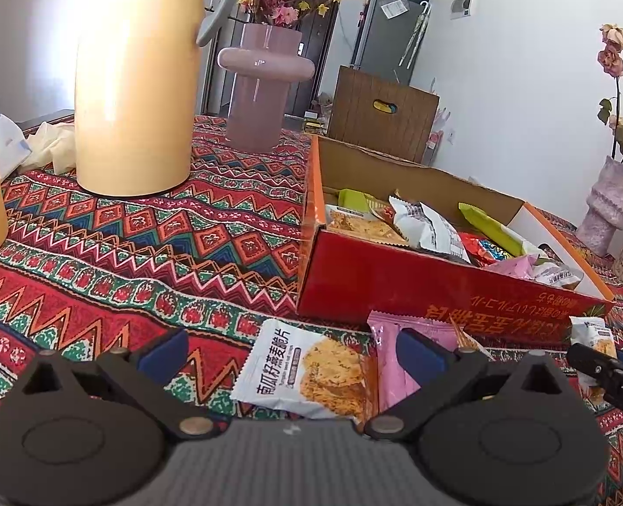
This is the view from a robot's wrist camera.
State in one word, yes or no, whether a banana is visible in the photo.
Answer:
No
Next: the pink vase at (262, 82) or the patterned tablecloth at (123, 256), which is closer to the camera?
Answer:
the patterned tablecloth
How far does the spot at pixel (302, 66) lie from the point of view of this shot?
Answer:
426 millimetres
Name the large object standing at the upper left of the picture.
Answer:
a pale yellow jug
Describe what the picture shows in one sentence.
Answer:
A black gripper reaches toward wrapped snacks on a patterned tablecloth, with an open red box of more snacks, a yellow jug and vases of flowers nearby.
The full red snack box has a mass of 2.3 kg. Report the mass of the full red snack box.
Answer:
2.3 kg
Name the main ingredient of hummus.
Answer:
chickpeas
